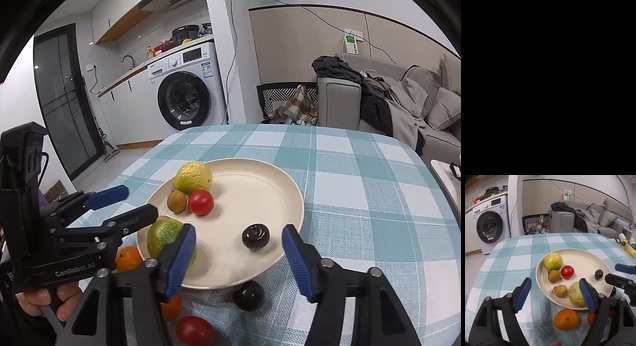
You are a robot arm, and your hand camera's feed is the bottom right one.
Looking at this photo, what's the depth of the yellow-green fruit seen at (553, 261)? 18.5cm.
Tell me the distance from the viewpoint to the small brown fruit seen at (560, 291). 14.6cm.
what is distance of the checked tablecloth seen at (507, 259) to the camera 26.2cm.
10cm — is the cream plate seen at (584, 256) closer than that to the camera? (yes/no) No.
How far away does point (580, 274) sit from the point where this was shot? 20.4cm.
